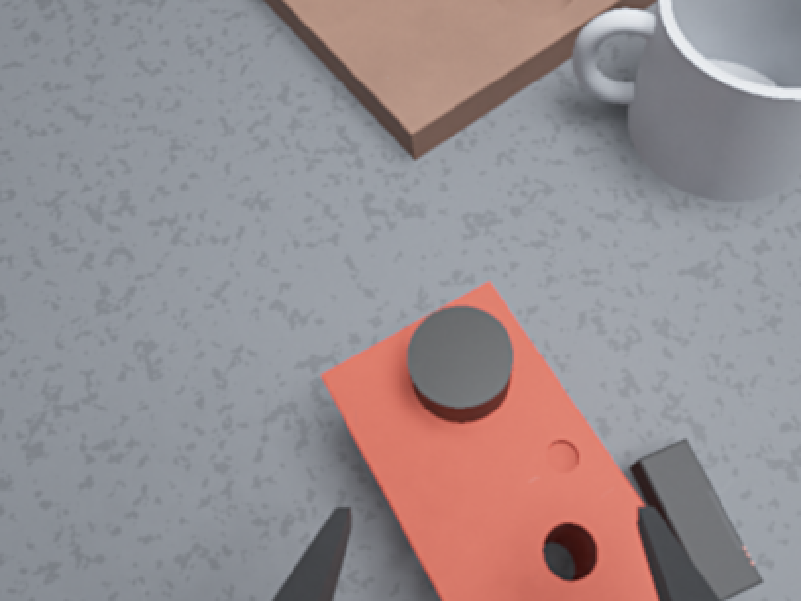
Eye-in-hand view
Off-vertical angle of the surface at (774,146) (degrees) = 1
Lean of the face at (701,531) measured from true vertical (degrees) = 90
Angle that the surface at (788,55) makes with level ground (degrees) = 89
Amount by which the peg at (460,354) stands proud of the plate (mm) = 19
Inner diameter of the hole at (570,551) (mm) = 16
